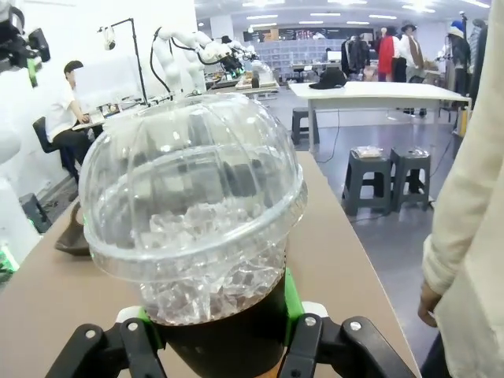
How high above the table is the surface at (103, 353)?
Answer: around 17.6 centimetres
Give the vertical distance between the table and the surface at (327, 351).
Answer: around 16.4 centimetres
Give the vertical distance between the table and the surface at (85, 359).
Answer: around 18.1 centimetres
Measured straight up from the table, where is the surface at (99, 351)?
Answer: around 17.8 centimetres
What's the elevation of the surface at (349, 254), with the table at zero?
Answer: around 0.0 centimetres
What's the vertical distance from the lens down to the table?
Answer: around 25.8 centimetres
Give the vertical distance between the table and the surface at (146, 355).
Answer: around 18.0 centimetres
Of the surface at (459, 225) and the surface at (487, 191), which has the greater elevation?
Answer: the surface at (487, 191)
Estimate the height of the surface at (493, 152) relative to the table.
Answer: around 14.4 centimetres
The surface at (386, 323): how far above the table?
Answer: around 0.0 centimetres
